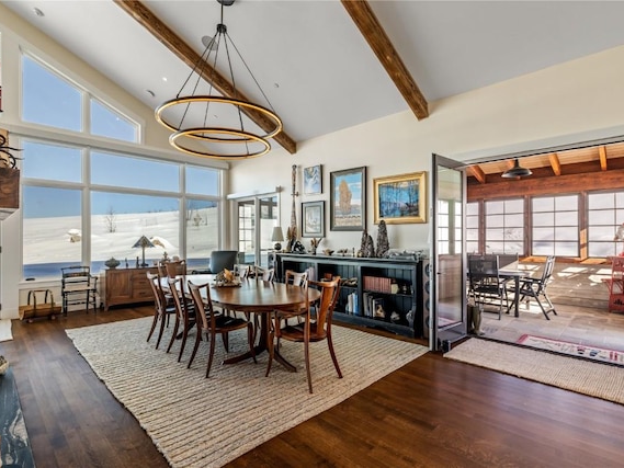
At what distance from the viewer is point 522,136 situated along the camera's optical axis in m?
3.99

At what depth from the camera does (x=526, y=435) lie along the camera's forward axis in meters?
2.30

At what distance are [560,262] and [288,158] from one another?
5861 mm

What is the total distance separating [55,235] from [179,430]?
5347 mm

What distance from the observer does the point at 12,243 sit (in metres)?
5.52

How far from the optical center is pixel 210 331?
3.27 meters

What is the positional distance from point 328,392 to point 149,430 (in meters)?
1.38

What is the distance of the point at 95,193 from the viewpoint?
6440mm

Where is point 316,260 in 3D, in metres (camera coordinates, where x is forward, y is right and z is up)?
(5.70, 0.07, -0.44)

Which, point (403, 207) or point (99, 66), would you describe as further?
point (99, 66)

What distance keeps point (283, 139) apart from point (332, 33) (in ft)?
8.43

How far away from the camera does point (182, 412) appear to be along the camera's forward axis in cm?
255

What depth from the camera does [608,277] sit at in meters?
6.09

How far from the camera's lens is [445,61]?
4117 millimetres

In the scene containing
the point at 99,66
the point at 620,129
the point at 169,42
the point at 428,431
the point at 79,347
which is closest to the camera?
the point at 428,431

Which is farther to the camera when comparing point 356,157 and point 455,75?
point 356,157

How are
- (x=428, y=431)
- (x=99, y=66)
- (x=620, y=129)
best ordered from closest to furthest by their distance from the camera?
(x=428, y=431) < (x=620, y=129) < (x=99, y=66)

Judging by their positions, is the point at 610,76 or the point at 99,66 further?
the point at 99,66

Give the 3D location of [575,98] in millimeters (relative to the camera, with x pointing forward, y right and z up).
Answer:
(3650, 2808, 1451)

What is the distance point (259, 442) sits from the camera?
87.0 inches

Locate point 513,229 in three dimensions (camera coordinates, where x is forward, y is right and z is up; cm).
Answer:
(759, 449, 10)

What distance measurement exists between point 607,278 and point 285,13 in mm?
6806

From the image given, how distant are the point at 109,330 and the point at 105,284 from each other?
1.63 meters
